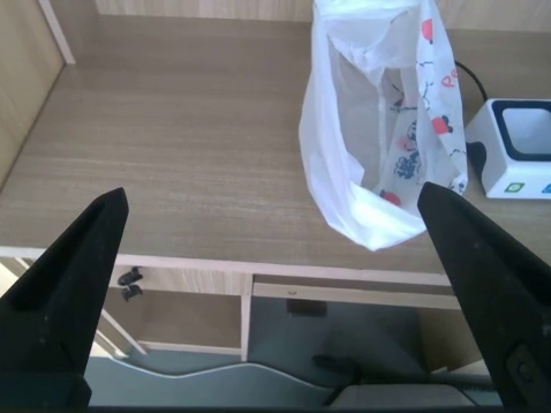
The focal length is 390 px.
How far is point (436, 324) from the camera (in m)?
1.013
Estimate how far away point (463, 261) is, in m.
0.104
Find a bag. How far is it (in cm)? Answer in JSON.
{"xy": [380, 132], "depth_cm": 53.3}
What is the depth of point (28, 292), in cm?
8.5
